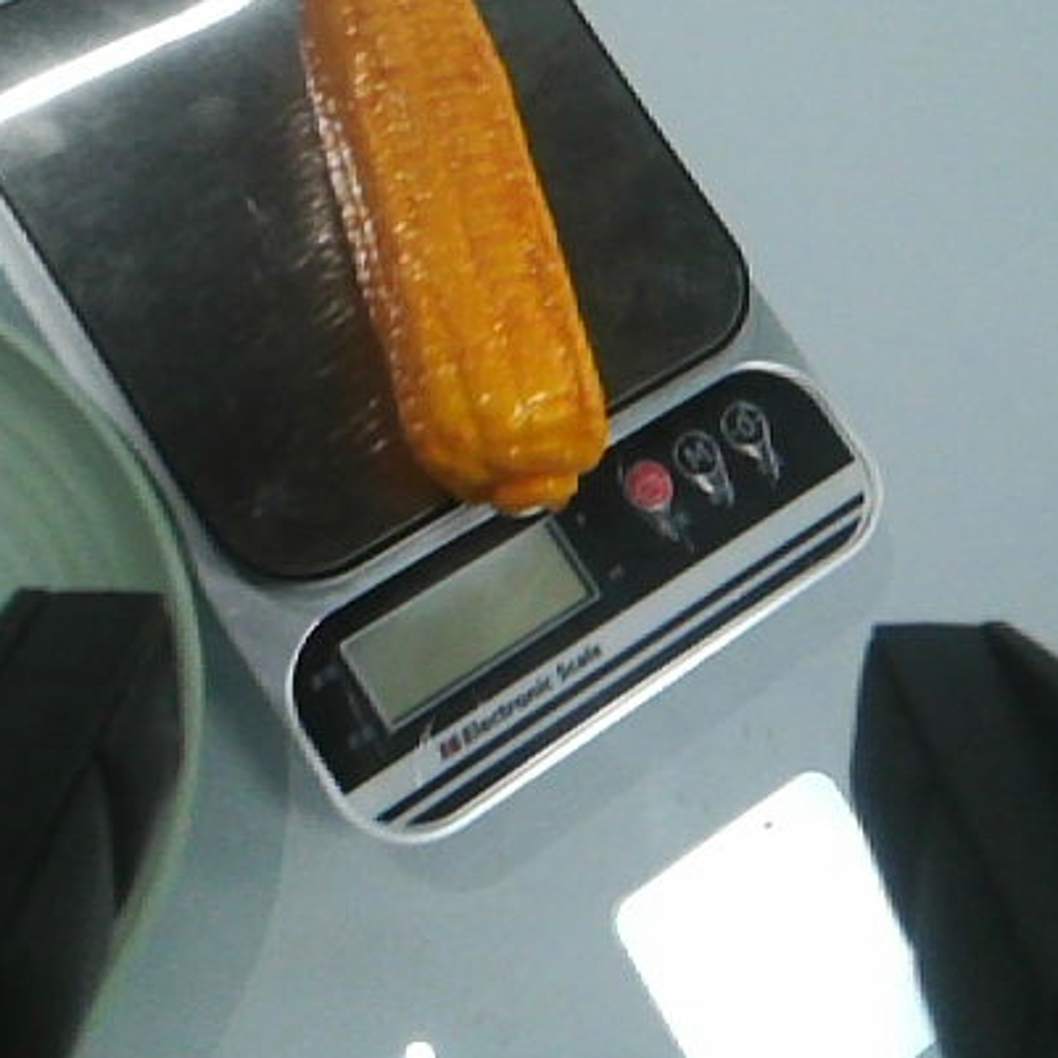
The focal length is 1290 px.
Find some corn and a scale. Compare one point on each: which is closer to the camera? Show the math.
Corn: at (468, 294), depth ≈ 24.0 cm
Scale: at (117, 122), depth ≈ 27.4 cm
Compare the depths: 24.0 < 27.4
Answer: corn
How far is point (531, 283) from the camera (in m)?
0.243
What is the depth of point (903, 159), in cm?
36.9
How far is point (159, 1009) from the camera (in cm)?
26.4
